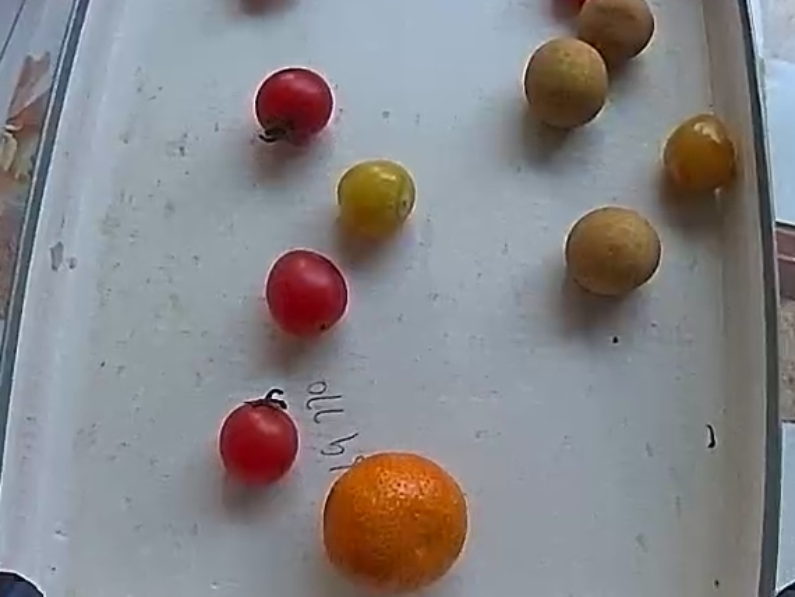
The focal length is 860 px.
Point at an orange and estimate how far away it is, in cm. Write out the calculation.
Location: (396, 522)
Edges: (322, 522), (466, 522)
Size in the image = 466 - 322 = 144 px
Real size ~ 3.6 cm
Depth = focal length * real size / size in the image = 860 * 3.6 / 144 = 21.5 cm
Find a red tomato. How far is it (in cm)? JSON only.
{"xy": [304, 289], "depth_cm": 23.4}
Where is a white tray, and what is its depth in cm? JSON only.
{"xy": [606, 440], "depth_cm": 24.4}
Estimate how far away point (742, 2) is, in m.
0.24
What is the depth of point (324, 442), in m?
0.24
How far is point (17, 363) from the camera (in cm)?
22.4
